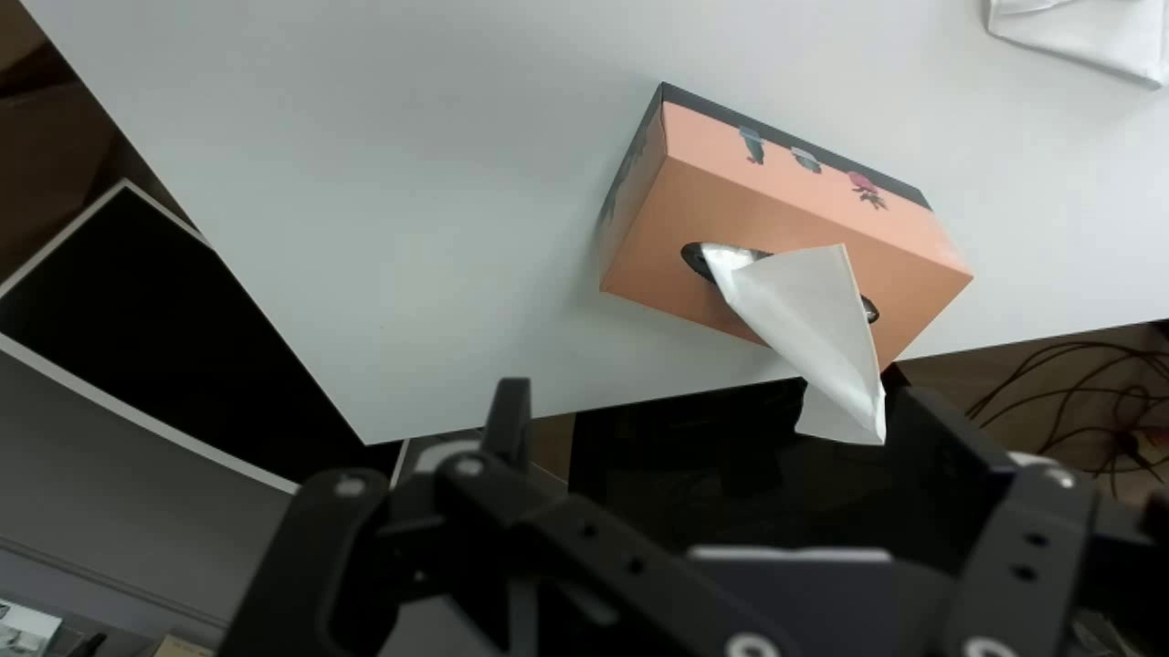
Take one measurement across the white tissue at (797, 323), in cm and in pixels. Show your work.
Physical size ≈ 12.8 cm
Edges: (775, 254), (834, 439)
Size in pixels = √((834 − 775)² + (439 − 254)²) = 194 px
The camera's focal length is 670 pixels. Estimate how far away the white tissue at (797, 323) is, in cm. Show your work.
Depth = focal length × physical size / size in pixels = 670 × 12.8 / 194 = 44.2 cm
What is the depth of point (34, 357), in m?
1.07
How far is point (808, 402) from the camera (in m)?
0.45
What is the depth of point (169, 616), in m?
1.10
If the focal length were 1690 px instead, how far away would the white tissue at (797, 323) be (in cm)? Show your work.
Depth = focal length × physical size / size in pixels = 1690 × 12.8 / 194 = 111.5 cm
